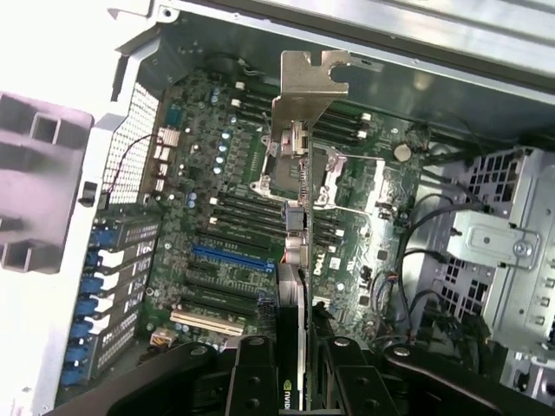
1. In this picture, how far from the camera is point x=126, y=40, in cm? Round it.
Around 25 centimetres
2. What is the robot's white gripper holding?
The gripper is black; a graphics card.
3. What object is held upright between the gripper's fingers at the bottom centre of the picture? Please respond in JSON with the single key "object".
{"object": "graphics card"}
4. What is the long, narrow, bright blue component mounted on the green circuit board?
An expansion slot.
